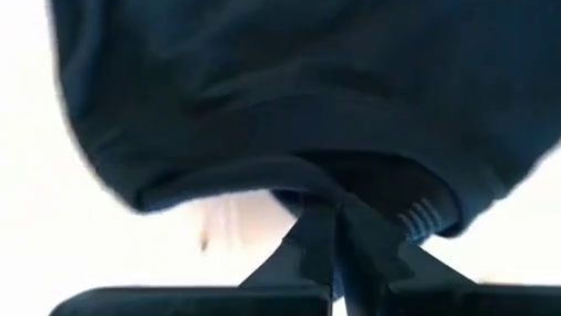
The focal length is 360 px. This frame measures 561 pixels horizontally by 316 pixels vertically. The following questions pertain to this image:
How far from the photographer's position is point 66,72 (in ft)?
0.540

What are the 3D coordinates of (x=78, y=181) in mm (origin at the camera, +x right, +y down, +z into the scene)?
(-92, 11, 170)

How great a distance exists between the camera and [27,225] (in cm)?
17.1

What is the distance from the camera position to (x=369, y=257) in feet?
0.230

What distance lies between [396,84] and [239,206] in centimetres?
8.7

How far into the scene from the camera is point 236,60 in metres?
0.160

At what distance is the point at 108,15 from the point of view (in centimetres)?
16.6

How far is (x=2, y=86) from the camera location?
17.8 cm

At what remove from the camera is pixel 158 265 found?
0.536 feet

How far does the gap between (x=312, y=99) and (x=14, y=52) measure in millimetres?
145

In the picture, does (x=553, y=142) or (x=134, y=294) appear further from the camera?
(x=553, y=142)

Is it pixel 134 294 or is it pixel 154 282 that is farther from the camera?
pixel 154 282

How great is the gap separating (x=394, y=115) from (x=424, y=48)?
0.033m

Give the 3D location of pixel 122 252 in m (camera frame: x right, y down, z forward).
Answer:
(-0.070, 0.042, 0.165)

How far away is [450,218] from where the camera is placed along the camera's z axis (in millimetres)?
140

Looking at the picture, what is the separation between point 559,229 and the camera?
14.8 centimetres

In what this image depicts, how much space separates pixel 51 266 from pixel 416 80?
0.181 meters

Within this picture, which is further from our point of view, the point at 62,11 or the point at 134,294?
the point at 62,11

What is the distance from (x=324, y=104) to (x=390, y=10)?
0.052 metres

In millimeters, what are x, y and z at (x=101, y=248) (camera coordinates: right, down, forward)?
(-80, 40, 167)

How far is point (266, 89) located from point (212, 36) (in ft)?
0.113
